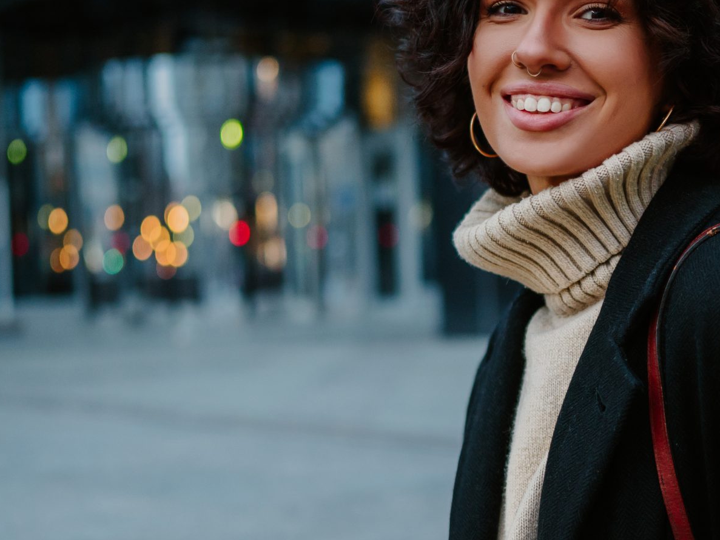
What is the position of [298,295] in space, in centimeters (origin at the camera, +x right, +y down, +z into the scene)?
(-111, 48, 2195)

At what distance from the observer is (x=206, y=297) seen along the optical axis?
20.8 meters

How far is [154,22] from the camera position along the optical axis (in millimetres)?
20137

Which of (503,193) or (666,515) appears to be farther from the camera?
(503,193)

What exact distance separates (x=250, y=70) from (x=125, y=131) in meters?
2.47

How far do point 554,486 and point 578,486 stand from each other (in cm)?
5

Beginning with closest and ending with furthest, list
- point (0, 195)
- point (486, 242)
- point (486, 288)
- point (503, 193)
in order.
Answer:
point (486, 242) → point (503, 193) → point (486, 288) → point (0, 195)

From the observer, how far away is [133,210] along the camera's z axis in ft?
69.8

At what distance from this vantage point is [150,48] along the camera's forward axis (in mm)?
20295

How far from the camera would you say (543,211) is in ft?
4.35

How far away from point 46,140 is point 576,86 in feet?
68.0

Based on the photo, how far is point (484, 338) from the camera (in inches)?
539

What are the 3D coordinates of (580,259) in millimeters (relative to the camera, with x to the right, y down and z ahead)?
(259, -12, 1356)

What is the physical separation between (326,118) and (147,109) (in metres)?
3.10

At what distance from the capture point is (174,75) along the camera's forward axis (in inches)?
792

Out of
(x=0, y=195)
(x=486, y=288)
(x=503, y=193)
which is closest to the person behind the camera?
(x=503, y=193)

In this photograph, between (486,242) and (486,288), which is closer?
(486,242)

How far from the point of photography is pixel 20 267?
20.9 metres

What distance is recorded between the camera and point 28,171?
834 inches

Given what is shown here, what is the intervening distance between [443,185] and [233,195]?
7083mm

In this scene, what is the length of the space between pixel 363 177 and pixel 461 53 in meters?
21.4

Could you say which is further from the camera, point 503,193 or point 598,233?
point 503,193

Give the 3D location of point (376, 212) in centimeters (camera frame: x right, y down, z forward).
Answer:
(35, -112, 2293)
